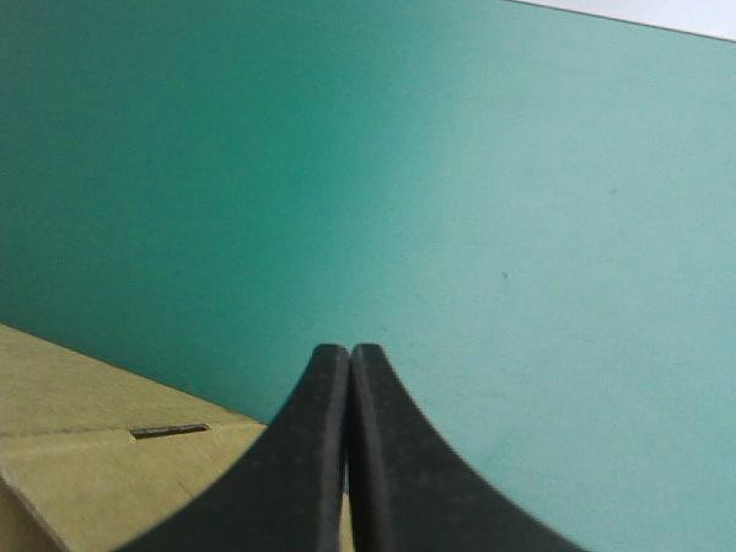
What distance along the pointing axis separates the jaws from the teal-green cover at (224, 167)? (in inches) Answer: 12.3 inches
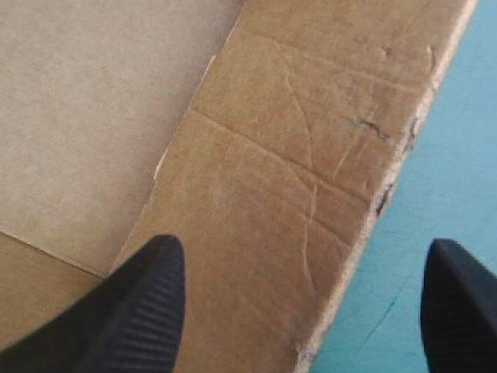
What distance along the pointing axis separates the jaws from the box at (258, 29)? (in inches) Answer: 5.3 inches
